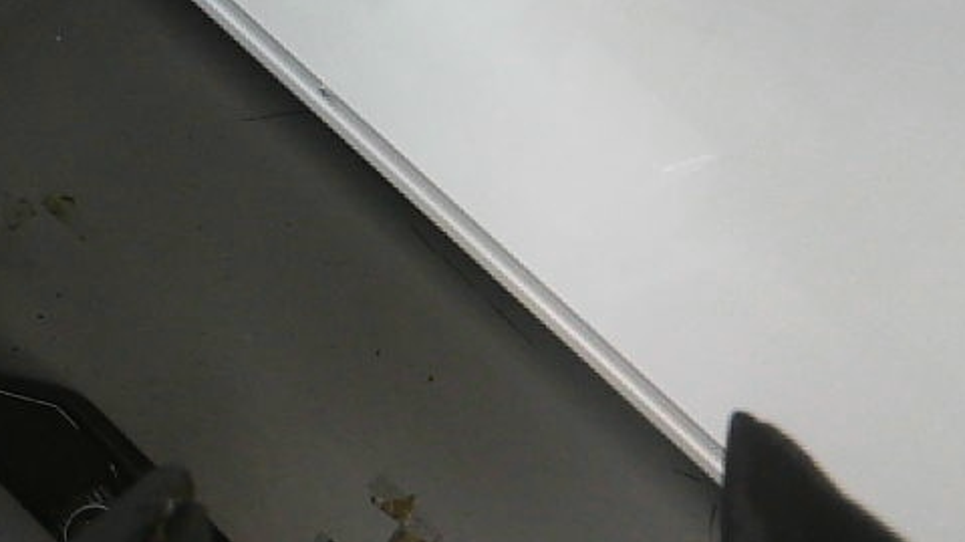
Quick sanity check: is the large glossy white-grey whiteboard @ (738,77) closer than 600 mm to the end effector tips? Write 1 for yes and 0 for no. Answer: 1
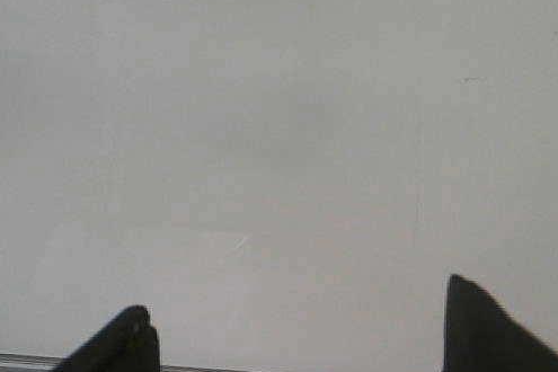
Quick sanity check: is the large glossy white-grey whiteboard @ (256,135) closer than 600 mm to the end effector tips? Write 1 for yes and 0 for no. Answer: 1
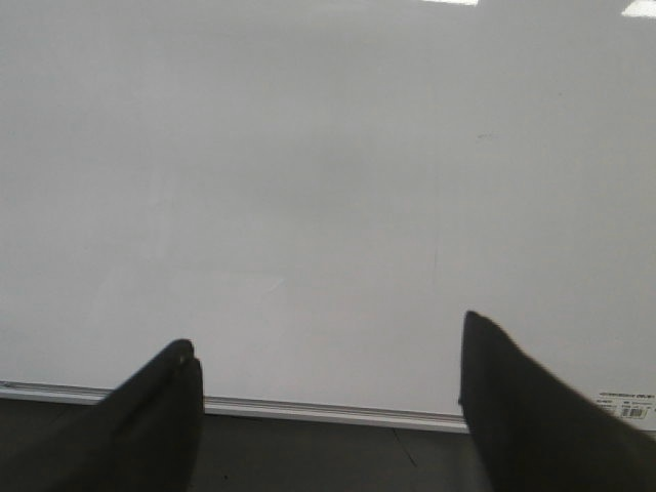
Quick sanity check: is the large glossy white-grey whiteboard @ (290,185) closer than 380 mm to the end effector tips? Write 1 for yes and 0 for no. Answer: 1
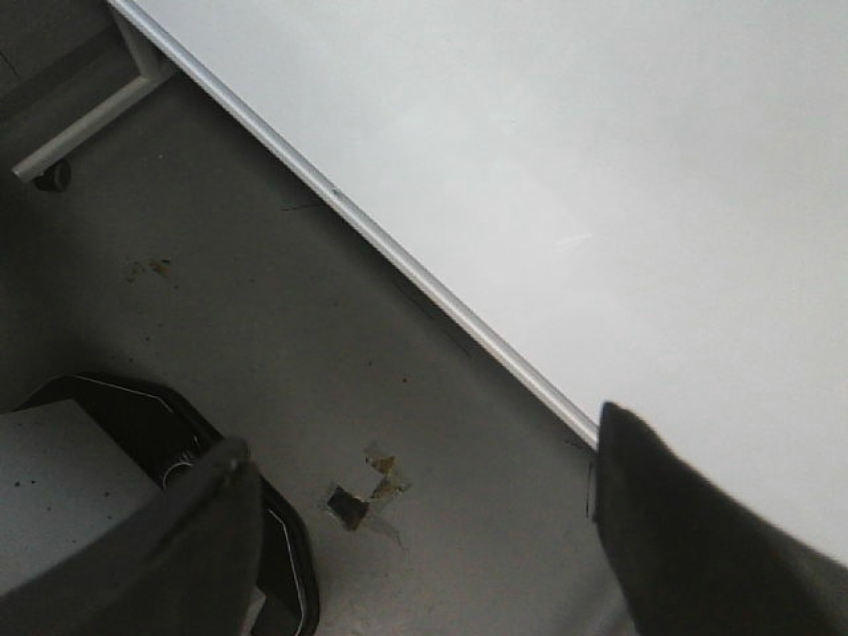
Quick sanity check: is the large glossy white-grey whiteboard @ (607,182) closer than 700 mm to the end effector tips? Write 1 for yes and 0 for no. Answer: 1
